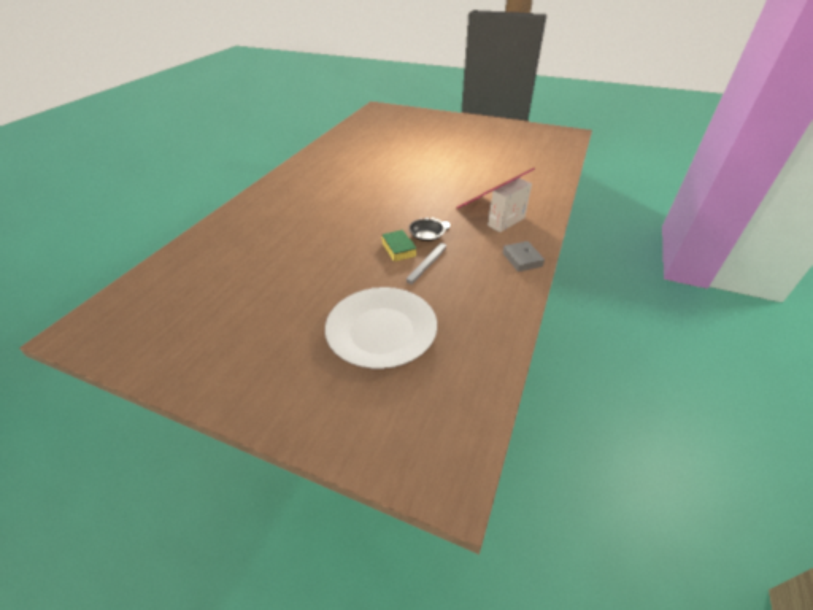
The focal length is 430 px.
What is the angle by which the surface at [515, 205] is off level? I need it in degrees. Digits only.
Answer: 90
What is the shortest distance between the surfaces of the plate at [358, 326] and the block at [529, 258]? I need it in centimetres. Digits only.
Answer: 26.5
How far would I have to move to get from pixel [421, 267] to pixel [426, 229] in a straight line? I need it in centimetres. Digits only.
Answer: 18.3
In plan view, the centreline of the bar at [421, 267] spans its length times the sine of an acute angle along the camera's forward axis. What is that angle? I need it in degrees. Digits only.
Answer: 58
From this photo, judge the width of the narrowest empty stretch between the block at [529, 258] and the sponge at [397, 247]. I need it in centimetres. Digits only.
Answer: 22.6
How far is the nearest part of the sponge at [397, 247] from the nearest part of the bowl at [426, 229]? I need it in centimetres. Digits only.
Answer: 1.3
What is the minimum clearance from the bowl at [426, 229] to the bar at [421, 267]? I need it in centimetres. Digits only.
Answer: 1.8
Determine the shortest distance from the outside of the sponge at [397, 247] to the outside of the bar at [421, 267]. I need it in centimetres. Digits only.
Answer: 3.6
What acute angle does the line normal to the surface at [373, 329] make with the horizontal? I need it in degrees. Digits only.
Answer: 90
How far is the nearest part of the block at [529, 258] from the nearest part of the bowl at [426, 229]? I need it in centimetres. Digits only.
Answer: 16.1
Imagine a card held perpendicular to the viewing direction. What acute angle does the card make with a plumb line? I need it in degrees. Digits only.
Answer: 43
